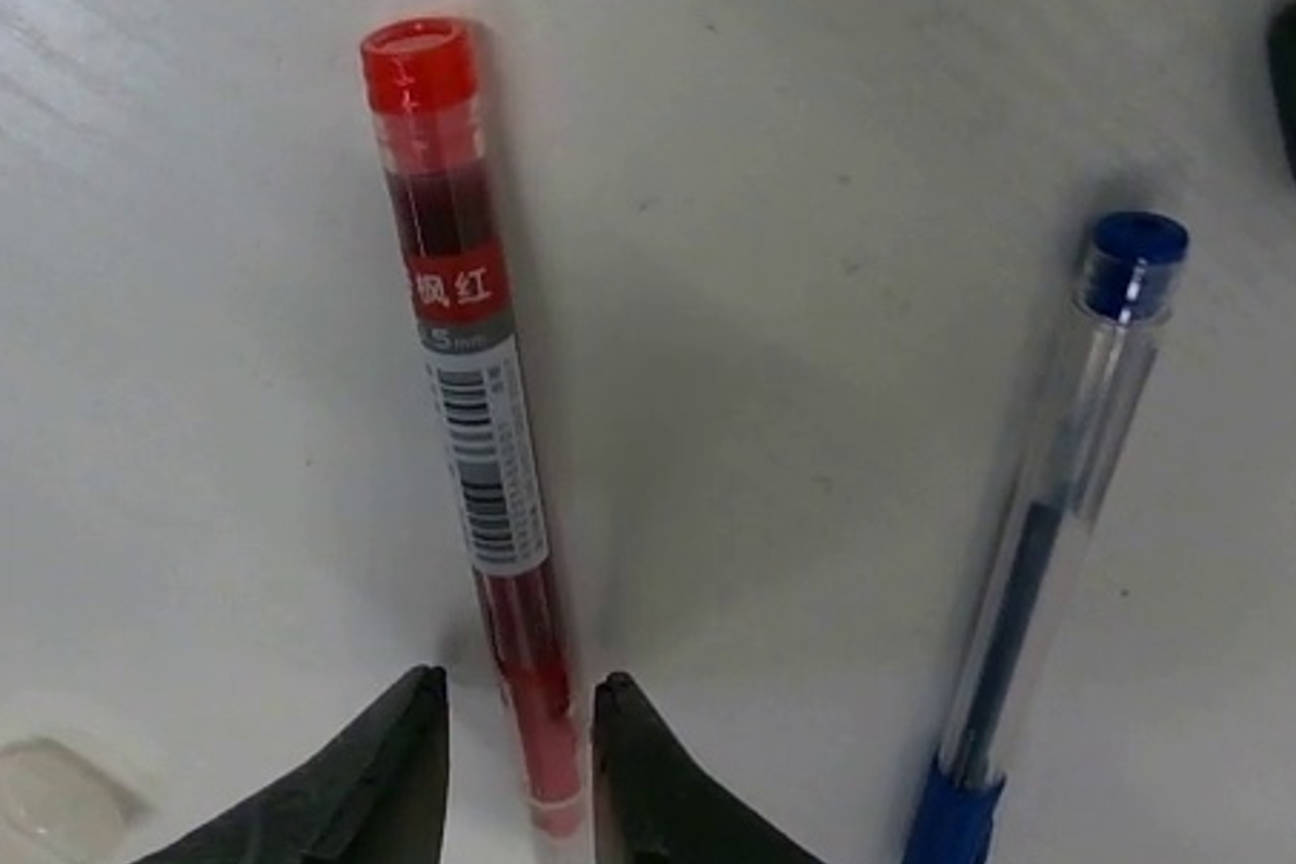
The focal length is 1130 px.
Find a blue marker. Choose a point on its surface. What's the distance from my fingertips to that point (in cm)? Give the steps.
Where the fingertips would meet: at (516, 694), depth ≈ 14.9 cm
Blue marker: at (1128, 270), depth ≈ 10.5 cm
Ahead = object depth - fingertip depth = 10.5 - 14.9 = -4.4 cm
Right of the fingertips ≈ 6.0 cm
Down from the fingertips ≈ -4.6 cm
Distance = sqrt(ahead^2 + right^2 + down^2) = sqrt((-4.4)^2 + 6.0^2 + (-4.6)^2) = 8.7 cm
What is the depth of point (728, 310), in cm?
11.4
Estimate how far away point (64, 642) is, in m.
0.147
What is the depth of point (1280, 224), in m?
0.108
